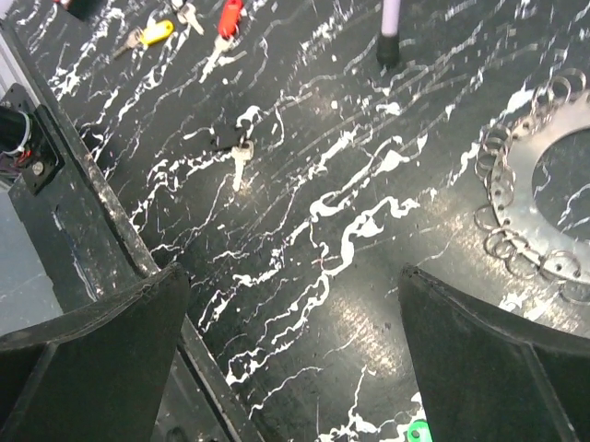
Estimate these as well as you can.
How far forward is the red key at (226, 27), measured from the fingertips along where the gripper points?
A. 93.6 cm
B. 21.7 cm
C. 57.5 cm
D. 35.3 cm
D
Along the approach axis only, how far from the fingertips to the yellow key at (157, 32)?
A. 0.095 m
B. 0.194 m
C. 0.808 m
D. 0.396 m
D
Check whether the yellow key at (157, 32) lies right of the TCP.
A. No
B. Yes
A
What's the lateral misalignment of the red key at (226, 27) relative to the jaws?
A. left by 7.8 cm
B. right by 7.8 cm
A
